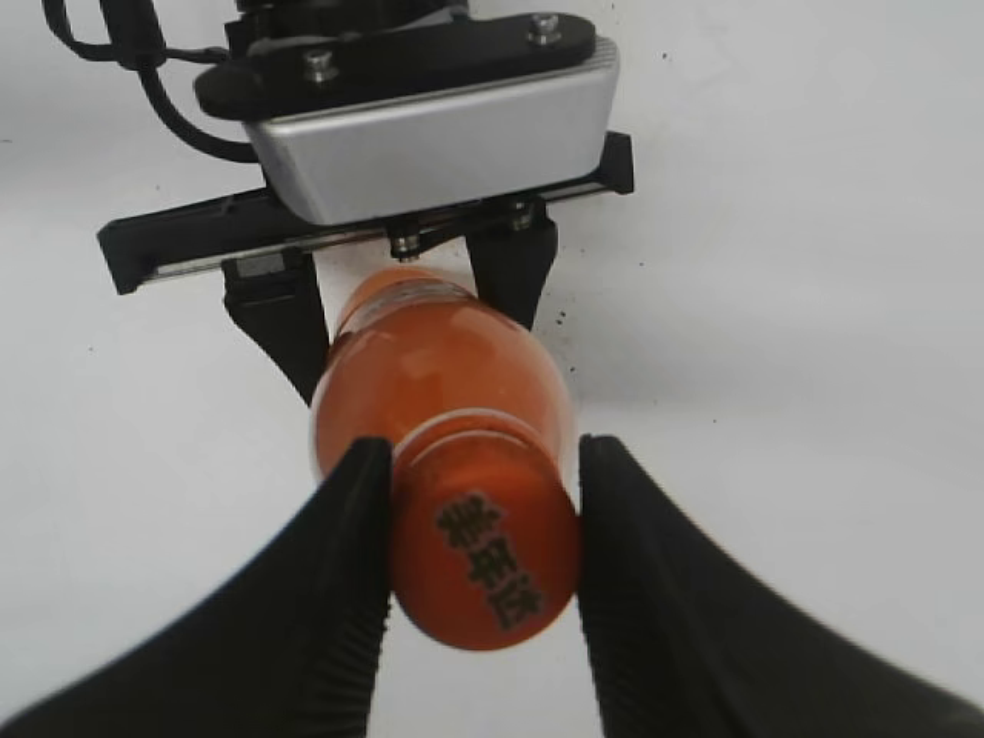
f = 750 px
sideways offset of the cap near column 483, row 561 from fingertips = left: 0.1 cm
